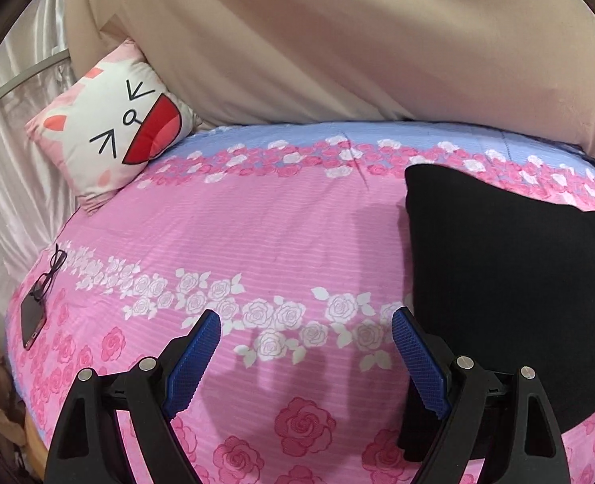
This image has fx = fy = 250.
<question>Camera-to-shared cat pillow @ (114, 126) range?</question>
<answer>0.377 metres.</answer>
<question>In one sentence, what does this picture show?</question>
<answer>A gripper's two blue-padded jaws reach over a pink bed with a rose-patterned sheet, on which lie a large black object, a cushion with a cartoon face, and a phone with a pair of glasses.</answer>
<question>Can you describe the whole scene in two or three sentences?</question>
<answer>The view looks across a bed covered with a pink sheet printed with white and red roses, with a blue band toward the far side and a plain beige surface behind it. A white cushion with a cartoon face and an open red mouth leans at the far left, a dark phone and glasses lie near the left edge, and a big black object stands on the right. Two black gripper jaws with blue pads enter from the bottom of the picture.</answer>
<question>Which of pixel (127, 162) and the bed @ (290, 226) is the camera farther from?</question>
<answer>Pixel (127, 162).</answer>
